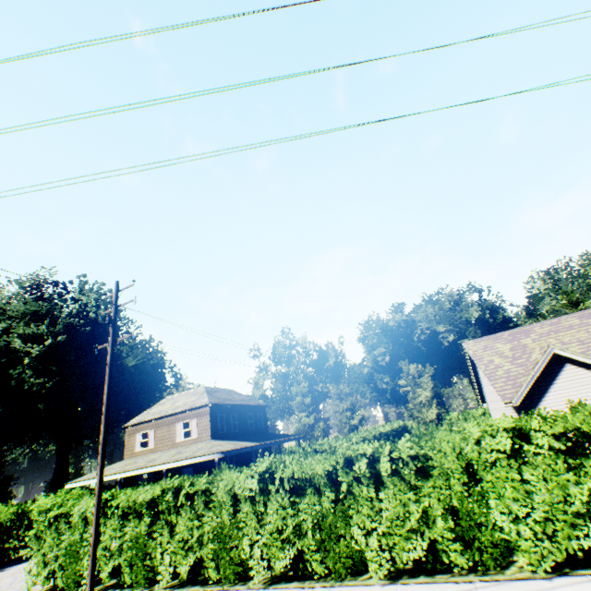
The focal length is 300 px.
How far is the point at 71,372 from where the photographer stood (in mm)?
41625

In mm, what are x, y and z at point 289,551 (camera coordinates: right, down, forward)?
(-175, 7486, 8633)

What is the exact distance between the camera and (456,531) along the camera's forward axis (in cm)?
741

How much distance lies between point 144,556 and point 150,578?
1434 millimetres

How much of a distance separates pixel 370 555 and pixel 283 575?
134 inches

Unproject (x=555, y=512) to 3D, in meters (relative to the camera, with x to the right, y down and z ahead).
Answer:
(5.90, 4.91, 6.70)

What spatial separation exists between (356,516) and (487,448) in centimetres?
401

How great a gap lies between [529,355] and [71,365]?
54826 mm

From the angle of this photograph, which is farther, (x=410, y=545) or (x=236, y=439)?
(x=236, y=439)

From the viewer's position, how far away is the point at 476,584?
6703 mm

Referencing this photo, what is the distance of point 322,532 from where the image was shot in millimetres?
8648

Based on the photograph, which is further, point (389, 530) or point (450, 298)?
point (450, 298)

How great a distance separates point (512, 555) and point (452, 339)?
58.2 metres

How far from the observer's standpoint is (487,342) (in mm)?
20984

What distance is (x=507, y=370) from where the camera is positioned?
57.9ft

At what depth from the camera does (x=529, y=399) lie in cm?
1549

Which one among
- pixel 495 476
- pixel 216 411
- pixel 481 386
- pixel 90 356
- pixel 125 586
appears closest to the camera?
pixel 495 476

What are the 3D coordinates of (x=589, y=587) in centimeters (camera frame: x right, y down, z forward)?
(584, 580, 586)

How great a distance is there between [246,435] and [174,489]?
1876 centimetres

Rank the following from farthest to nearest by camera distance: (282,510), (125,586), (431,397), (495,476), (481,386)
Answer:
(431,397) > (481,386) > (125,586) > (282,510) > (495,476)

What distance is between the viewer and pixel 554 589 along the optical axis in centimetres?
603

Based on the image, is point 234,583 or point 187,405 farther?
point 187,405

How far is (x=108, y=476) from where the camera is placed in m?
24.4
